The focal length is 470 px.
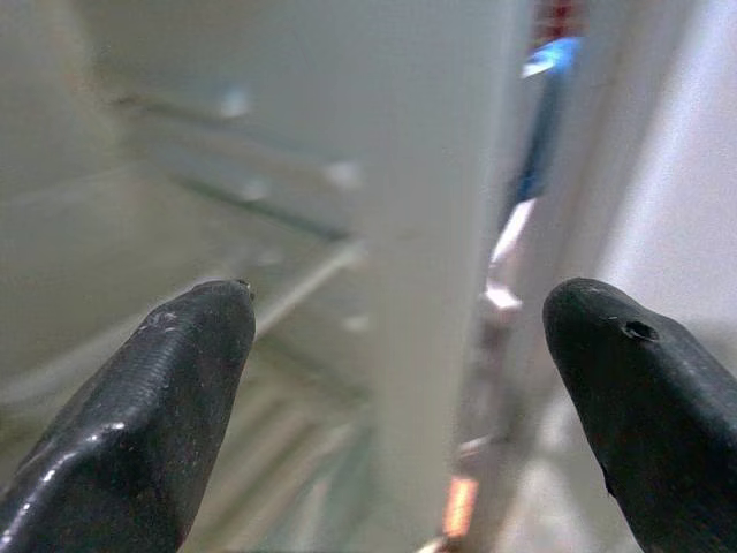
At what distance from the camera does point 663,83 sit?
0.191 metres

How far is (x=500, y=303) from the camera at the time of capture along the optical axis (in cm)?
31.6

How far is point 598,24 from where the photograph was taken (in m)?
0.194

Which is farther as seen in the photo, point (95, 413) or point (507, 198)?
point (507, 198)

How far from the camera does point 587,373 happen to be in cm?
8.5

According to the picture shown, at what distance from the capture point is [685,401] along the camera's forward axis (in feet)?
0.202

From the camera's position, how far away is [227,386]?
86mm

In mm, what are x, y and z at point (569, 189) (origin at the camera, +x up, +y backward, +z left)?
(46, -244, -103)

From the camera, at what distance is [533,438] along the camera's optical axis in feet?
1.244

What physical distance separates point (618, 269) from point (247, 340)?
0.726ft

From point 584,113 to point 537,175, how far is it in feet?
0.130

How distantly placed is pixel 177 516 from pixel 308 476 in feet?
1.107

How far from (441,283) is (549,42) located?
0.558 ft

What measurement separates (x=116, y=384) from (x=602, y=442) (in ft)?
0.250

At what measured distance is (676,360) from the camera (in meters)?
0.066

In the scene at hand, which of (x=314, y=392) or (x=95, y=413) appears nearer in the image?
(x=95, y=413)

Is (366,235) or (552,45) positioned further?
(366,235)

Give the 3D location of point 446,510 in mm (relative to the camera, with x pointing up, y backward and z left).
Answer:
(-271, -546, -86)

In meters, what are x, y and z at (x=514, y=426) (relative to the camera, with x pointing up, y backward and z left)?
(-0.122, -0.385, -0.117)

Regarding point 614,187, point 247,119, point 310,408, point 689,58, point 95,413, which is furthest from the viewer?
point 310,408

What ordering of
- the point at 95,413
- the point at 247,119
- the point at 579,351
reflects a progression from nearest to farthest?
the point at 95,413 → the point at 579,351 → the point at 247,119

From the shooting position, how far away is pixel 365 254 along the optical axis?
0.355 meters
